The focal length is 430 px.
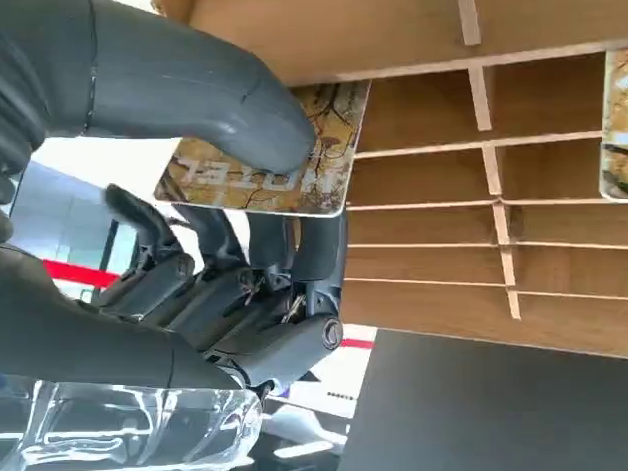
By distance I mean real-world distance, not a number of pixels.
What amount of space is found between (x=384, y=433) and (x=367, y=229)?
13.5cm

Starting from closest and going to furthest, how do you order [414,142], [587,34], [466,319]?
[587,34] → [414,142] → [466,319]

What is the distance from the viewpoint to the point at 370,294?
0.783 feet

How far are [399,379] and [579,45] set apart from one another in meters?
0.216

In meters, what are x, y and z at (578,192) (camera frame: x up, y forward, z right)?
(0.013, 0.134, 0.082)

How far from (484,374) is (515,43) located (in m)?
0.195

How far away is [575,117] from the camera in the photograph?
4.57 inches

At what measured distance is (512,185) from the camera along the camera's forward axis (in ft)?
0.476

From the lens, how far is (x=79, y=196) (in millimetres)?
3138

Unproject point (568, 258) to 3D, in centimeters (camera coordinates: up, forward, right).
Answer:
(-0.9, 16.7, 9.8)

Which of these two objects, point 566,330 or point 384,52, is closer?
point 384,52

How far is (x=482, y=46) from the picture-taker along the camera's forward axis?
108mm

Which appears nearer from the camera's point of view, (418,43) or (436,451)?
(418,43)

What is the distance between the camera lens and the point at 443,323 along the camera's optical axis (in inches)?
8.39

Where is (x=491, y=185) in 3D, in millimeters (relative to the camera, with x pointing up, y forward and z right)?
(17, 144, 59)

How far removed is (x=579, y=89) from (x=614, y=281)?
0.253 ft

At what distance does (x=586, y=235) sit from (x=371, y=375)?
16.9 cm

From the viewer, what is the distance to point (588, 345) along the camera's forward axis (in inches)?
6.96

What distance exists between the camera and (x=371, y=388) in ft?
0.896

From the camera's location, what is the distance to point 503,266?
167 millimetres

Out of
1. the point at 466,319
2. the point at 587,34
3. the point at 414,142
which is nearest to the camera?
the point at 587,34

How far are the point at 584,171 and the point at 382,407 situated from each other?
184 millimetres

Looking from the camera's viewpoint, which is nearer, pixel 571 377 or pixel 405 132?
pixel 405 132
